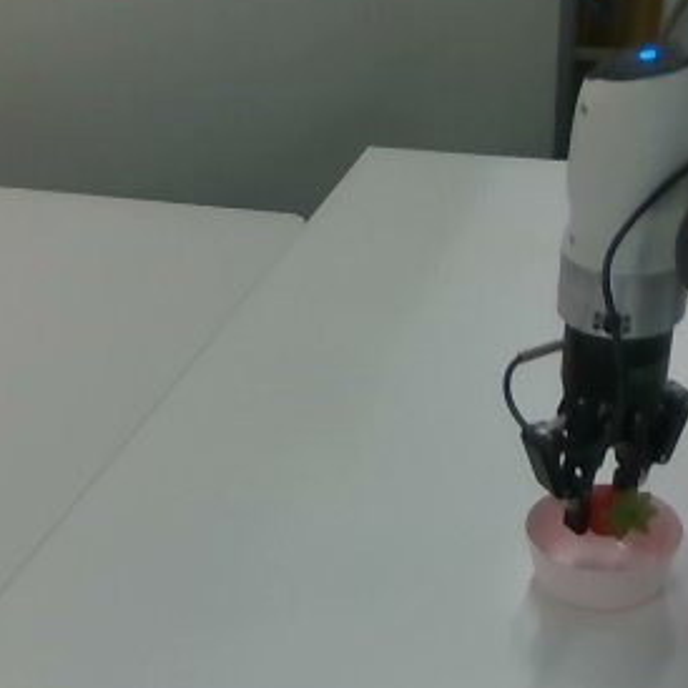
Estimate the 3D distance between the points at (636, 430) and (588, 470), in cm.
4.4
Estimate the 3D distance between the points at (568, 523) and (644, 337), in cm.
16.2
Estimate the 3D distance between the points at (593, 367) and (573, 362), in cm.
1.8
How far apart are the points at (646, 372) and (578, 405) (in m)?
0.053
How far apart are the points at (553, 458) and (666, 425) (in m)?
0.103
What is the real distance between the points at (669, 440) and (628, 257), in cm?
19.1
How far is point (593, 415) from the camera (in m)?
1.085
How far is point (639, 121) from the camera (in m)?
0.935
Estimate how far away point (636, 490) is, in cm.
114.8
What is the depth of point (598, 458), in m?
1.102
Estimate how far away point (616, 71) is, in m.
0.937
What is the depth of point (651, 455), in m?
1.141
